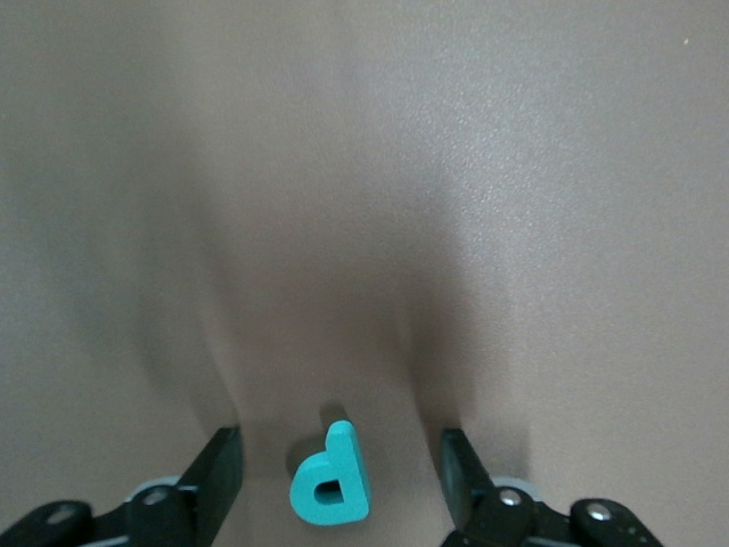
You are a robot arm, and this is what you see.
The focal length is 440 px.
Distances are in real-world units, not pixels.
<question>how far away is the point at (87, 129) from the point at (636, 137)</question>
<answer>Roughly 17.0 cm.</answer>
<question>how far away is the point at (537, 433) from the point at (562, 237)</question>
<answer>Roughly 6.4 cm.</answer>
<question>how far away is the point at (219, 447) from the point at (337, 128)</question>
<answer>Roughly 10.7 cm.</answer>
